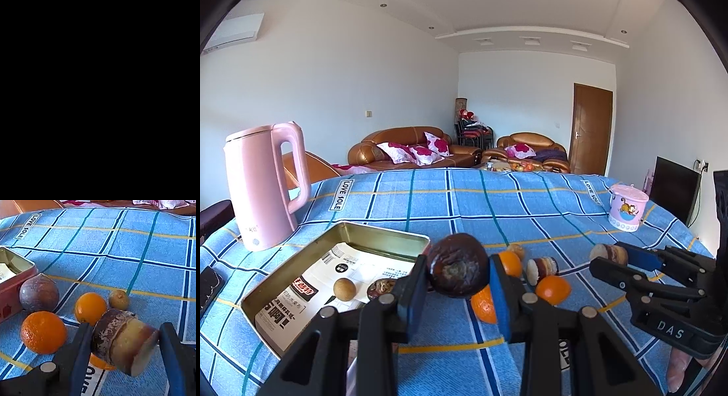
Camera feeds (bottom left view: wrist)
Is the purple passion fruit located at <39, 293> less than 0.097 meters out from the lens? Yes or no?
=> No.
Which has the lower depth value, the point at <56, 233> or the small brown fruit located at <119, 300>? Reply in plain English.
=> Going with the small brown fruit located at <119, 300>.
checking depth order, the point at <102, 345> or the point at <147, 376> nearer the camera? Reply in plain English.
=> That would be the point at <102, 345>.
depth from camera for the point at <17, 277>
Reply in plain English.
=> That's 0.250 meters.
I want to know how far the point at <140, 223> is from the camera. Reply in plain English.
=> The camera is 0.394 meters from the point at <140, 223>.
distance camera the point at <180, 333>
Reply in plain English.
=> The camera is 0.208 meters from the point at <180, 333>.
